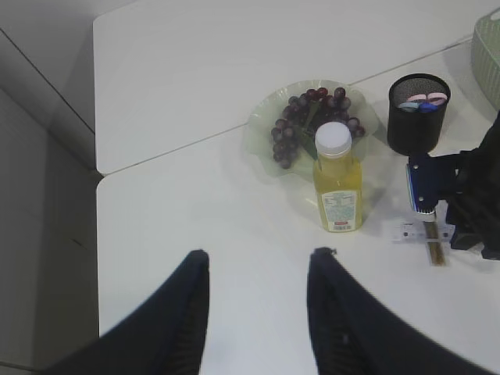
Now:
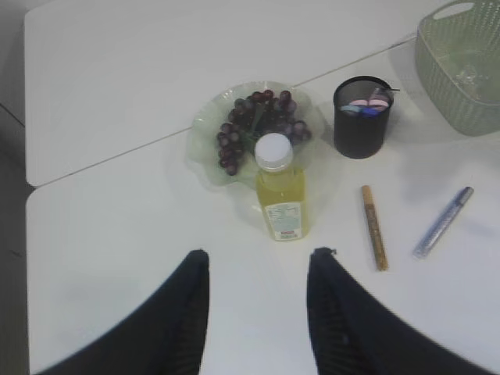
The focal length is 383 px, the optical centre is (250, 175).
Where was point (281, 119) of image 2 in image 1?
[335, 115]
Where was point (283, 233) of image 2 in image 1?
[336, 224]
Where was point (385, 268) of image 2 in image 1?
[441, 263]
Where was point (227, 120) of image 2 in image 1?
[282, 116]
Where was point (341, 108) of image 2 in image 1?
[397, 105]
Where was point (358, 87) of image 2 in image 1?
[413, 84]
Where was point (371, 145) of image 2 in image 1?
[426, 141]
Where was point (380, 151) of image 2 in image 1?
[436, 148]
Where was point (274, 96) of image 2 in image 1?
[328, 94]
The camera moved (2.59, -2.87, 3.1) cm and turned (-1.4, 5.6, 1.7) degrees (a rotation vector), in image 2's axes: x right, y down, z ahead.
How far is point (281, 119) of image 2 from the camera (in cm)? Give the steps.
In image 1: (335, 115)
Lens distortion: small
With the camera's turn undone = (335, 115) rotated by (1.4, -5.6, -1.7) degrees = (295, 105)
Parallax in x = 295 − 281 = 14 px
Pixels from centre = 295 − 250 = 45 px
Depth = (focal length × move right − pixels from centre × move ahead) / parallax = (383 × 2.59 − 45 × 3.1) / 14 = (991.97 − 139.5) / 14 = 852.47 / 14 = 60.9 cm
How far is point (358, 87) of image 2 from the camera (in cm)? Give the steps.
In image 1: (413, 84)
Lens distortion: small
With the camera's turn undone = (413, 84) rotated by (1.4, -5.6, -1.7) degrees = (368, 73)
Parallax in y = 73 − 87 = -14 px
Pixels from centre = 73 − 175 = -102 px
Depth = (focal length × move down − pixels from centre × move ahead) / parallax = (383 × (-2.87) − (-102) × 3.1) / (-14) = (-1099.21 − (-316.2)) / (-14) = -783.01 / (-14) = 55.9 cm
